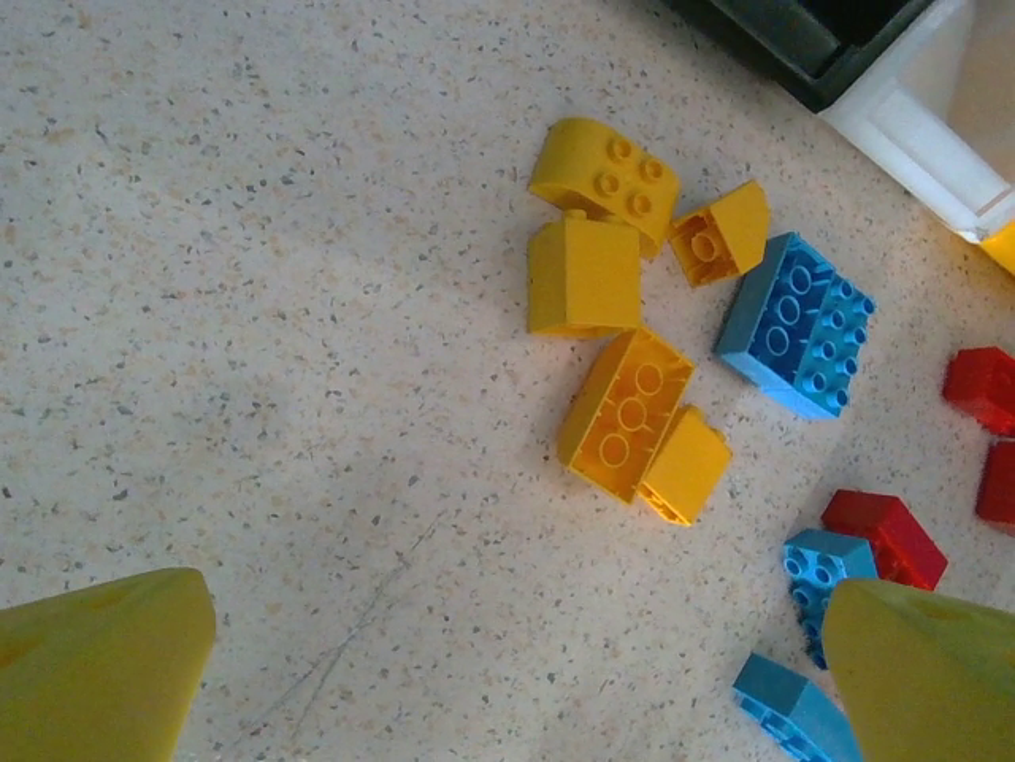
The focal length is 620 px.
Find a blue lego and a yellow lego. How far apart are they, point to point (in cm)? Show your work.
Blue lego: pixel (795, 334), depth ≈ 27.8 cm
Yellow lego: pixel (590, 170), depth ≈ 23.8 cm
Offset across the image ≈ 11.5 cm
Depth offset = 27.8 − 23.8 = 4.0 cm
Distance = √(offset across the image² + depth offset²) = √(11.5² + 4.0²) = 12.2 cm
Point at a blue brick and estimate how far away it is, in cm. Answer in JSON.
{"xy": [819, 559], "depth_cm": 27.4}
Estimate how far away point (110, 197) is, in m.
0.190
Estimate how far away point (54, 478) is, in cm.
18.1
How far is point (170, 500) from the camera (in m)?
0.192
